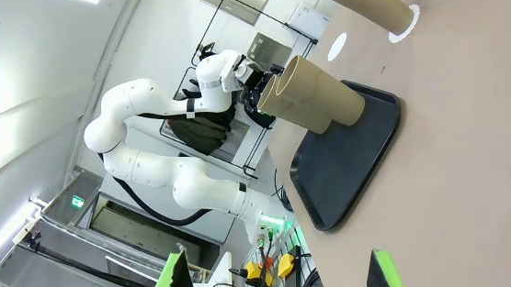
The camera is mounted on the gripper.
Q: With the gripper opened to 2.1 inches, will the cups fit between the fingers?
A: No
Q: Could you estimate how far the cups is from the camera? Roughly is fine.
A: 23 inches, roughly.
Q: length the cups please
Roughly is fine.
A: It's about 7 inches long.
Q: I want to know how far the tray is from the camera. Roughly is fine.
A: About 24 inches.
